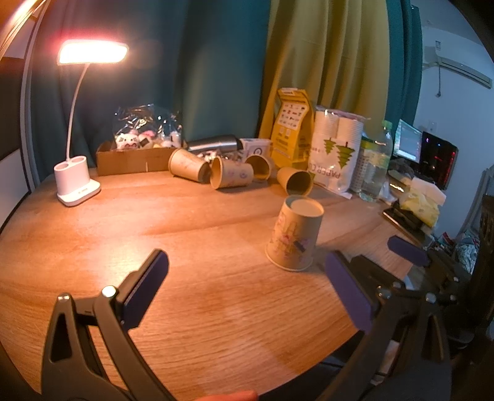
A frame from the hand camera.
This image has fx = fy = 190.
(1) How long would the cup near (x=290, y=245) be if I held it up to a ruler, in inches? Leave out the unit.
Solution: 4.0
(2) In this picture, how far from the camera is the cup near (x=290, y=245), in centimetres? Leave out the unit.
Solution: 22.6
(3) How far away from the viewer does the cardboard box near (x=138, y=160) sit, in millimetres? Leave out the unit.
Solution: 428
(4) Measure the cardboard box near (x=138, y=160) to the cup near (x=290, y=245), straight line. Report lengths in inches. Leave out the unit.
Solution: 16.6
